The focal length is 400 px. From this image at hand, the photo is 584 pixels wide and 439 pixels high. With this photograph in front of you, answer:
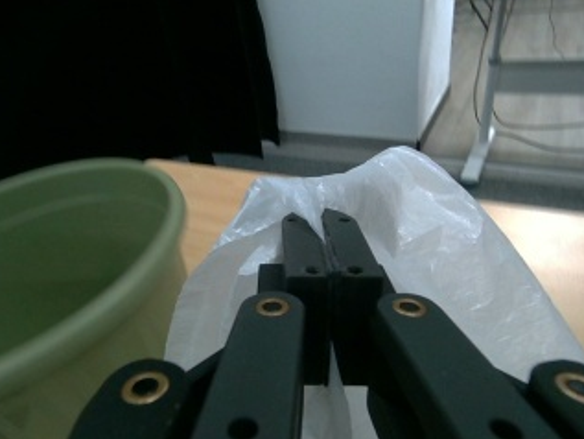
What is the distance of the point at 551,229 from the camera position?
47.4 centimetres

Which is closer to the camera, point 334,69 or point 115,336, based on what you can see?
point 115,336

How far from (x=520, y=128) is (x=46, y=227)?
83.88 inches

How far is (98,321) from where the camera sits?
0.193 meters

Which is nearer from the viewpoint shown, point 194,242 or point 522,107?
point 194,242

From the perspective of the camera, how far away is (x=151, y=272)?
21.7 cm

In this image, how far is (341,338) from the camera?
0.265 ft

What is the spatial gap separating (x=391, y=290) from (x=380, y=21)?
1816 mm

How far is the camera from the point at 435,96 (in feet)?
6.840

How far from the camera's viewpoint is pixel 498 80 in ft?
5.475

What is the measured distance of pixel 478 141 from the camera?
72.41 inches

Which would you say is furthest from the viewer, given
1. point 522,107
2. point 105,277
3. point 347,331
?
point 522,107

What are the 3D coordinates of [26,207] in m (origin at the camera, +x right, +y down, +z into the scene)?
(-0.220, -0.010, 0.323)

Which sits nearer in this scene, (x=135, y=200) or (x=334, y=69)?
(x=135, y=200)

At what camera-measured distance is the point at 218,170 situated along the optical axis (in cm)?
71.8

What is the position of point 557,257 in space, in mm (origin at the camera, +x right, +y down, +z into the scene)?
(286, 41, 438)

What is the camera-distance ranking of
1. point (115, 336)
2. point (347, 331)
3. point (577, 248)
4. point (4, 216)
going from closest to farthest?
point (347, 331)
point (115, 336)
point (4, 216)
point (577, 248)

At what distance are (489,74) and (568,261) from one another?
4.902 feet

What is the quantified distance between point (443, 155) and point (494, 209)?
1416 millimetres

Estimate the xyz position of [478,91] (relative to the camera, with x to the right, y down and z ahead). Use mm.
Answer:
(1101, -759, 2394)

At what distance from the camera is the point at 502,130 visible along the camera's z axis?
197.0 centimetres

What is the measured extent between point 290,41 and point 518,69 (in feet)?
3.187

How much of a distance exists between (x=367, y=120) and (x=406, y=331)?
1959mm
